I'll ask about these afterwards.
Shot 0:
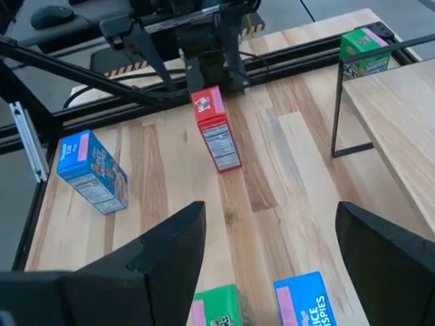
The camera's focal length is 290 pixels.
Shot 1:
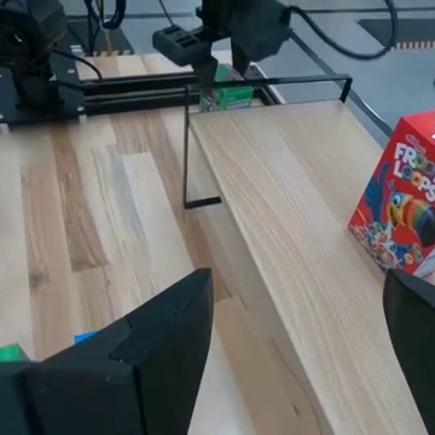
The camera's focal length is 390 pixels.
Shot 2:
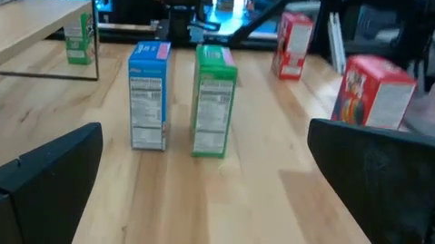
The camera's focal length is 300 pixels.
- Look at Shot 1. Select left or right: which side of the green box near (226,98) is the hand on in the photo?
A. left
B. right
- B
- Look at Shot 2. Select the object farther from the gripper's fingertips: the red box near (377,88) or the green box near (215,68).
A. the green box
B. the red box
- B
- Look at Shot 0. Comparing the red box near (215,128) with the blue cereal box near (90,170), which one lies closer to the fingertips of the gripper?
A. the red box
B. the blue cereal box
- A
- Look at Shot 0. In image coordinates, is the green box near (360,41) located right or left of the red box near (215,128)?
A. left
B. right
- B
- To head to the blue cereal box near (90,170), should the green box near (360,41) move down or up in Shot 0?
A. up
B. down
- B
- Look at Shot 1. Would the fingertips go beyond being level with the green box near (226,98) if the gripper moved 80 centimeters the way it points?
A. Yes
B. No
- A
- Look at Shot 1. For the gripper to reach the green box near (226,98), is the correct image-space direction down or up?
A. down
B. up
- B
